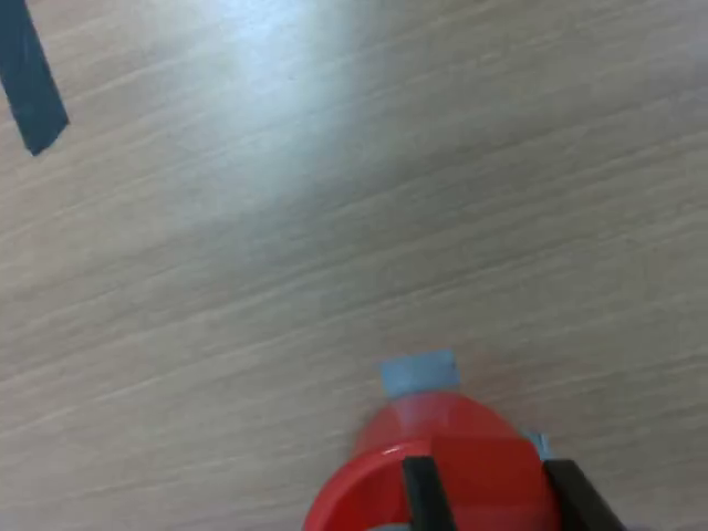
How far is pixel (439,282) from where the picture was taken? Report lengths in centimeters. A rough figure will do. 29 cm
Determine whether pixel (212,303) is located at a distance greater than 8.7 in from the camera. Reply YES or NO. YES
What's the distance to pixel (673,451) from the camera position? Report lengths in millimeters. 286 mm
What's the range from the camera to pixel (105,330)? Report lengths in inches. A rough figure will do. 12 in
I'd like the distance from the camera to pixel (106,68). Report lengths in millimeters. 290 mm
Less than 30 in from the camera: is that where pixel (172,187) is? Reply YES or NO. YES
